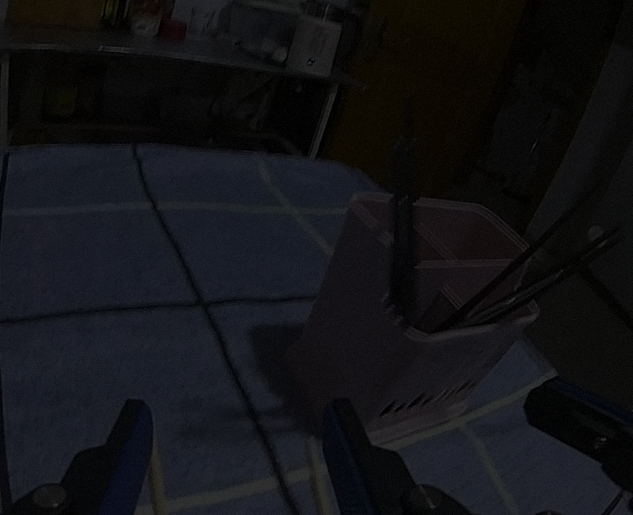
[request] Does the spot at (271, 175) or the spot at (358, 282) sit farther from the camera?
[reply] the spot at (271, 175)
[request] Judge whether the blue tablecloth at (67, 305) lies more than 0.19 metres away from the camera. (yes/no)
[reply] yes
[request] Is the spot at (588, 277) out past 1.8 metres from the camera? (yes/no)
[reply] no
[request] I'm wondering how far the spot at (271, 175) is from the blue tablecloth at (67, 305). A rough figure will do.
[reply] approx. 0.4 metres
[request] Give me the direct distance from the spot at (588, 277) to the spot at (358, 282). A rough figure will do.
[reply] approx. 1.1 metres
